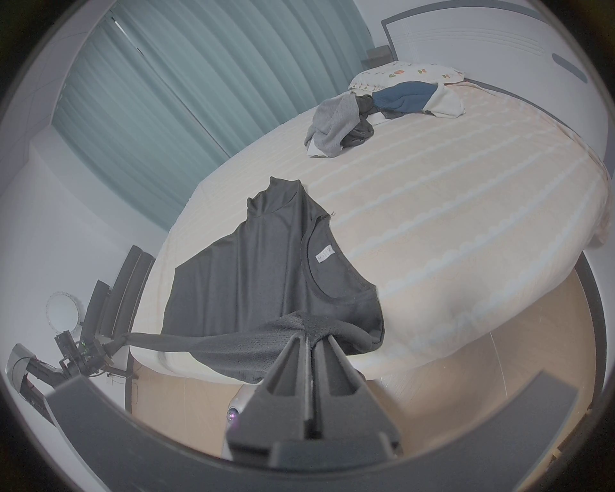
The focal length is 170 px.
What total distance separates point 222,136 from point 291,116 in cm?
68.6

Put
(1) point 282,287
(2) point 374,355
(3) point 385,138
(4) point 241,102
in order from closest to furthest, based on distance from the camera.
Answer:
(2) point 374,355
(1) point 282,287
(3) point 385,138
(4) point 241,102

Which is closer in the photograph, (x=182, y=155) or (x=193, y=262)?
(x=193, y=262)

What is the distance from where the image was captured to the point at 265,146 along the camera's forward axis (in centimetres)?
87.0

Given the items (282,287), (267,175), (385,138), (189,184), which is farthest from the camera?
(189,184)

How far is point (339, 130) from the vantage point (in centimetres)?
38.5

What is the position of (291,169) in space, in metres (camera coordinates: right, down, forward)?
(-0.052, -0.251, 0.512)

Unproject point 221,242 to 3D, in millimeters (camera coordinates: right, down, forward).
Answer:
(-253, -11, 457)

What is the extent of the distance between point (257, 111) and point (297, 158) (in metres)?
1.187

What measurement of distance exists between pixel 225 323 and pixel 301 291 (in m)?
0.177

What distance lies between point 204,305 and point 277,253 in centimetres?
23.0

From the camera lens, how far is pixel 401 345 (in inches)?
6.38

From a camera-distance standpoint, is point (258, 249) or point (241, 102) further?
point (241, 102)

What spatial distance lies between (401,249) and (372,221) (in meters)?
0.073

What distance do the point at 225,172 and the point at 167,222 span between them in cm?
189.3

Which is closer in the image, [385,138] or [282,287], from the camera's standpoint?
[282,287]

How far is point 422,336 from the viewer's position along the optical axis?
0.508 feet

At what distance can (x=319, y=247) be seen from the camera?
290mm

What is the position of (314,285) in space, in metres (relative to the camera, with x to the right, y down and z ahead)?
(0.012, 0.061, 0.251)

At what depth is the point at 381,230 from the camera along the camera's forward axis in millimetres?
252

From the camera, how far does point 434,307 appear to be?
16.1 cm

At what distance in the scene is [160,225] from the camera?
2.035m

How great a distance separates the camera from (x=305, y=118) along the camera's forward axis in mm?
884
